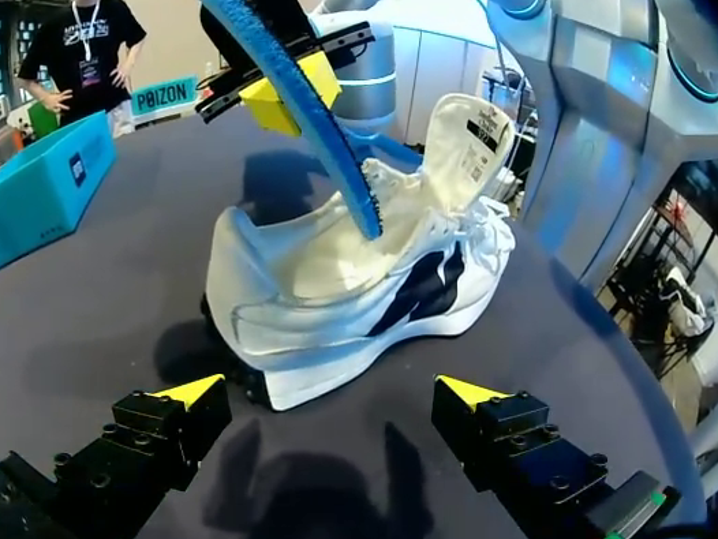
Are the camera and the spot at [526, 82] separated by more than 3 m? nope
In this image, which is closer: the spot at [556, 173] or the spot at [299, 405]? the spot at [299, 405]
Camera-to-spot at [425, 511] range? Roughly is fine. 0.13 m
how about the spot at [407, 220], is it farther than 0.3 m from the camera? nope
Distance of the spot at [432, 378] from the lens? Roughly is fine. 0.20 m
